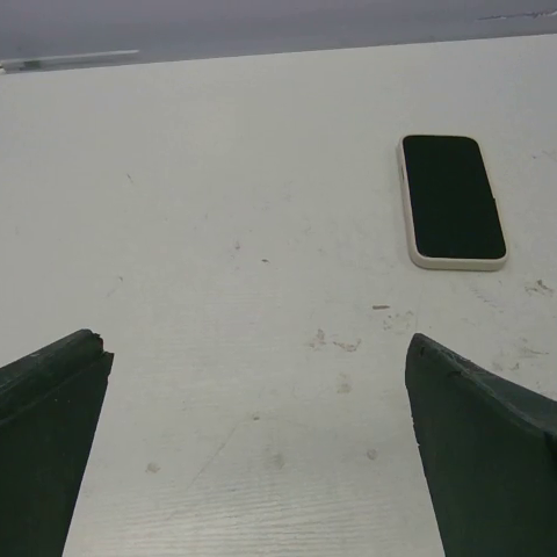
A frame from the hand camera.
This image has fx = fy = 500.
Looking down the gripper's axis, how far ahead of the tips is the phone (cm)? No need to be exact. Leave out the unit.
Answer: 21
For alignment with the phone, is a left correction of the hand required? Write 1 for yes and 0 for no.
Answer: 0
